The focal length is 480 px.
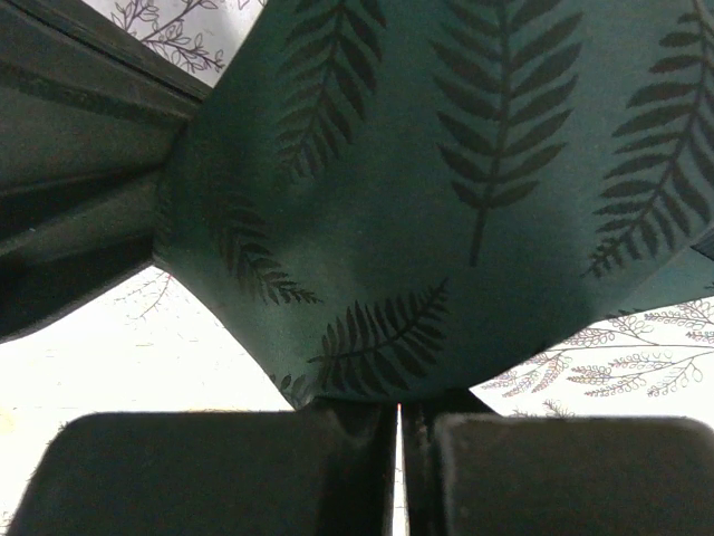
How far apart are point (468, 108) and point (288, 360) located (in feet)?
0.189

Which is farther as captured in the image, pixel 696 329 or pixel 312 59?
pixel 696 329

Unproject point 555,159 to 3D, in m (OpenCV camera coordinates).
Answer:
(0.024, -0.013, 0.057)

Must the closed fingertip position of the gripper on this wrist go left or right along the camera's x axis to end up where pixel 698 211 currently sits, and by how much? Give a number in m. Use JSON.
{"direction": "right", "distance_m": 0.029}

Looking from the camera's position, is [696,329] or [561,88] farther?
[696,329]

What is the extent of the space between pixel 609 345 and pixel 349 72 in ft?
0.374

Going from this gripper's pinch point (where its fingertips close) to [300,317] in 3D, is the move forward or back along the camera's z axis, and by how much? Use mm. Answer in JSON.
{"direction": "back", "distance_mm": 62}

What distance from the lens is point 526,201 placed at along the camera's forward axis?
2.31 inches

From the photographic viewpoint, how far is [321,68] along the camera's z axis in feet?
0.228

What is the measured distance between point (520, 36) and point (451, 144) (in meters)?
0.015

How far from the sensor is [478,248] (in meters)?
0.063

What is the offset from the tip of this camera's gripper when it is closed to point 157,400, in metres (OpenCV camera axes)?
(-0.090, 0.031, 0.043)

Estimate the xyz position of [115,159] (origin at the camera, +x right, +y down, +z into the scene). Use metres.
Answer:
(-0.045, -0.020, 0.095)

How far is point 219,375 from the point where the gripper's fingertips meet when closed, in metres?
0.072

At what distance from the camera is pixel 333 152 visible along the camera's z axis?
7.2 centimetres

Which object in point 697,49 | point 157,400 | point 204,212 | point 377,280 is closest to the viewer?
point 697,49

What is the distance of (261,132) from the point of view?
0.264 feet

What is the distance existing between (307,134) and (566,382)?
115mm

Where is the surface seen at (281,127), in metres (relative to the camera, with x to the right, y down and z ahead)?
(-0.012, -0.022, 0.077)

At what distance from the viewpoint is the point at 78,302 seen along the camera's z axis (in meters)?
0.108

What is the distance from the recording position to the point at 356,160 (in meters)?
0.070

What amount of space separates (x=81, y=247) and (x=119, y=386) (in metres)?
0.103

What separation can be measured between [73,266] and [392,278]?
0.247 ft

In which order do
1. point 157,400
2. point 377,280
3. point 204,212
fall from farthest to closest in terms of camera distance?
point 157,400
point 204,212
point 377,280

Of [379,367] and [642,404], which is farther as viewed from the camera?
[642,404]

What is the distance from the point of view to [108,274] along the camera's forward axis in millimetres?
111

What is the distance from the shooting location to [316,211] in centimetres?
7.7
